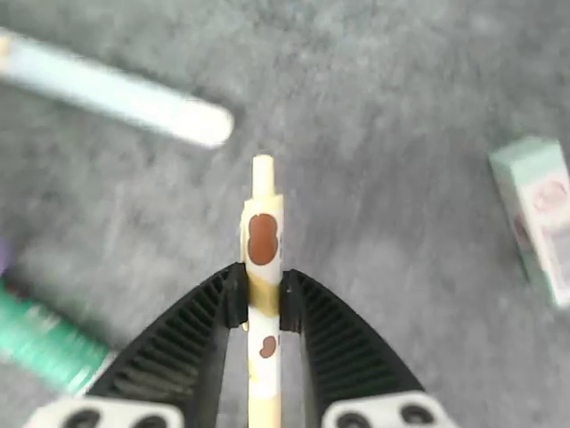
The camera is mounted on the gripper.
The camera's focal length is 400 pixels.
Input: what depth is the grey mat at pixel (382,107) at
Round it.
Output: ~13 centimetres.
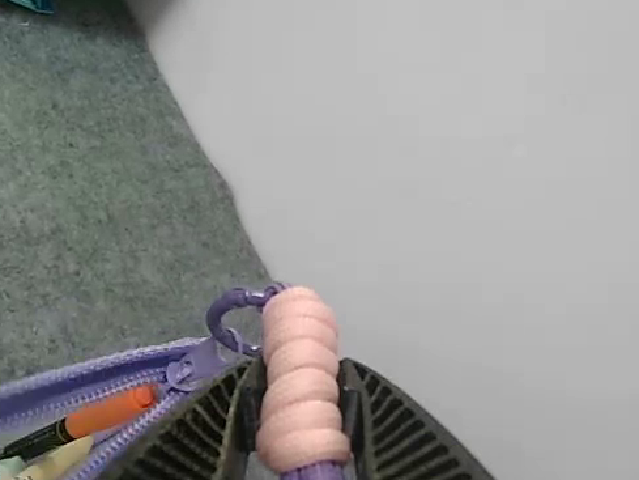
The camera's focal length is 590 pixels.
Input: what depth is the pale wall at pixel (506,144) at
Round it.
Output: ~41 centimetres.
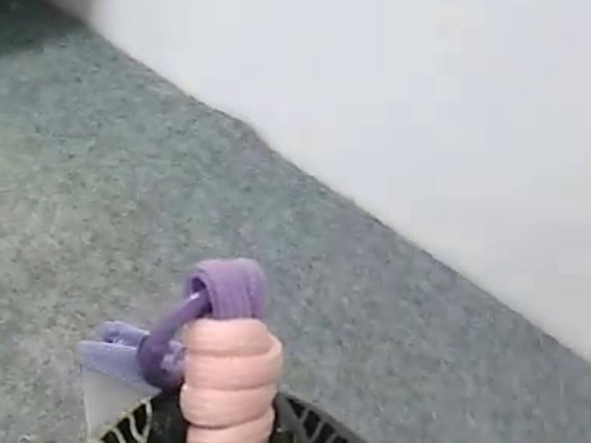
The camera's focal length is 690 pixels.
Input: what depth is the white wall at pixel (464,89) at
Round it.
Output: ~46 centimetres.
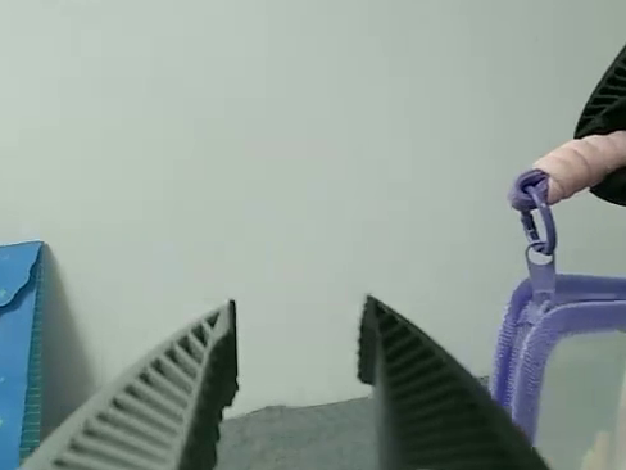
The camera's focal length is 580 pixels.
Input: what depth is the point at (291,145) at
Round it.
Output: ~51 centimetres.
